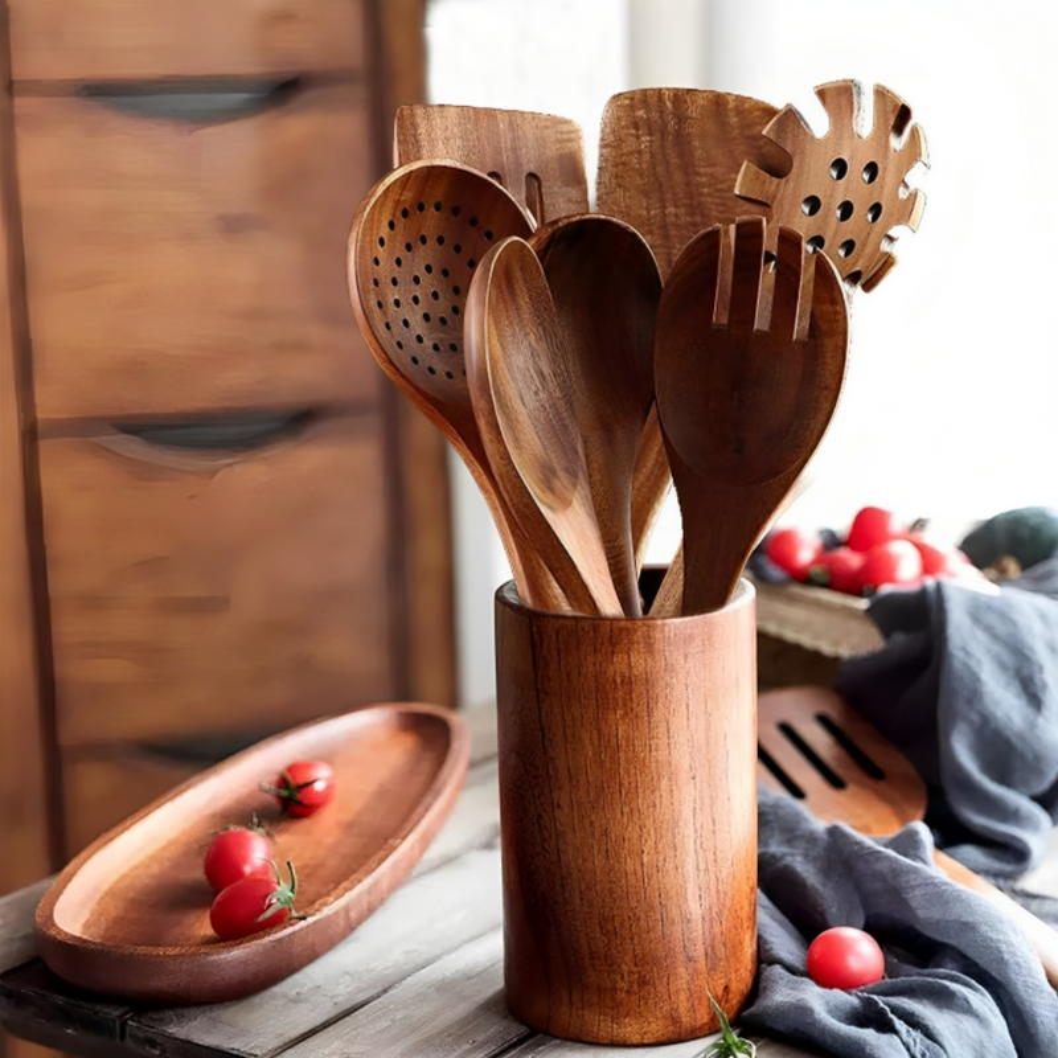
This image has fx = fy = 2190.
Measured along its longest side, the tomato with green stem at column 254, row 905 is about four centimetres.
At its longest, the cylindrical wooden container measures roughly sixteen centimetres.
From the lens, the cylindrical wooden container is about eighty centimetres away.
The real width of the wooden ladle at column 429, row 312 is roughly seven centimetres.
